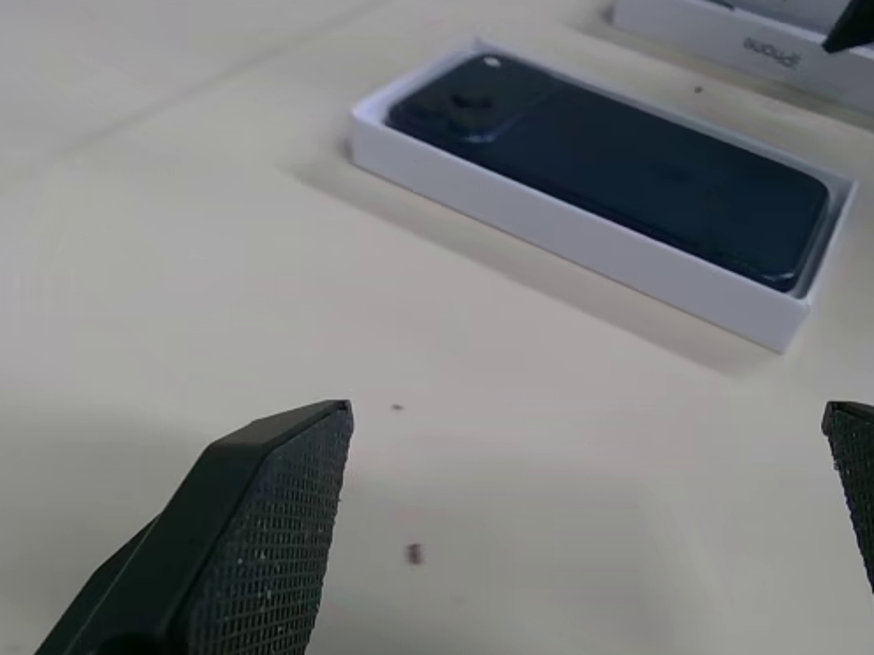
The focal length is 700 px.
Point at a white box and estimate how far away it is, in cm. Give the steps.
Location: (563, 229)
Opposite edges: (382, 88), (819, 269)
Size in the image = √((819 - 382)² + (269 - 88)²) = 473 px
Physical size ≈ 16.8 cm
Depth = focal length × physical size / size in the image = 700 × 16.8 / 473 = 24.9 cm
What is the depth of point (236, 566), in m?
0.064
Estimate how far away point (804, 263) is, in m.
0.223
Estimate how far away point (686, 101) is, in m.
0.333
